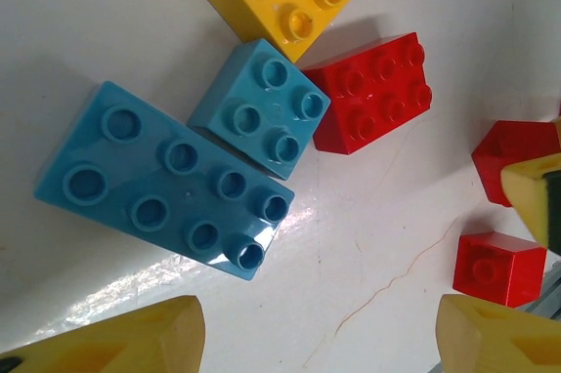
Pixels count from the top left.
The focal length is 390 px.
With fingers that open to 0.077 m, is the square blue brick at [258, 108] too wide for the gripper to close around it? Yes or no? no
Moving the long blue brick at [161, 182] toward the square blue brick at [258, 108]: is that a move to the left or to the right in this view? right
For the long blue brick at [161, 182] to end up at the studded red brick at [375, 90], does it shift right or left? right
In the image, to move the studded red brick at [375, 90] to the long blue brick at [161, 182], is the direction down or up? down
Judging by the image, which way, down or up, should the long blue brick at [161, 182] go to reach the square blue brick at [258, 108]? up
